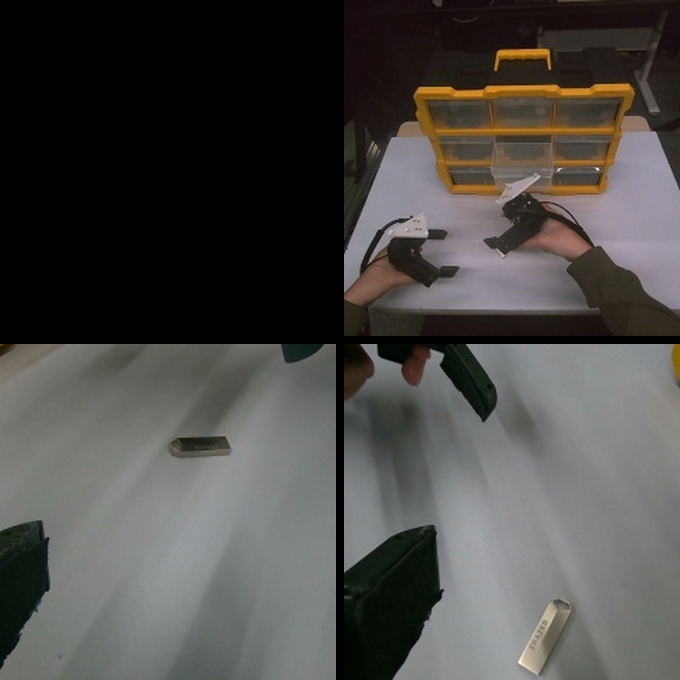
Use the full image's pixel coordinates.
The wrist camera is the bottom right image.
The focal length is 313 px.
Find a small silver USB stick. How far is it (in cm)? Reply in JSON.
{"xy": [544, 636], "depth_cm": 15.8}
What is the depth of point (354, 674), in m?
0.062
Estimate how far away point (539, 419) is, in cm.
23.7
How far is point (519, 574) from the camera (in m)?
0.178
